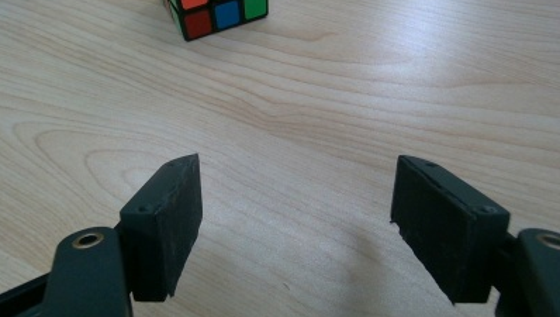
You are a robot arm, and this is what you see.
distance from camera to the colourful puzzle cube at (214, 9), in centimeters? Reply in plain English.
The colourful puzzle cube at (214, 9) is at a depth of 17 centimeters.

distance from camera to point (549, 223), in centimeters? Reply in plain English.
Point (549, 223) is at a depth of 12 centimeters.

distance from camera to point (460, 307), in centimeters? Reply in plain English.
Point (460, 307) is at a depth of 11 centimeters.

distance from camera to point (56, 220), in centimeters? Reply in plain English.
Point (56, 220) is at a depth of 12 centimeters.

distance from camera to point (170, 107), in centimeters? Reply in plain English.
Point (170, 107) is at a depth of 15 centimeters.

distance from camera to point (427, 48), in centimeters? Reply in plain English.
Point (427, 48) is at a depth of 18 centimeters.

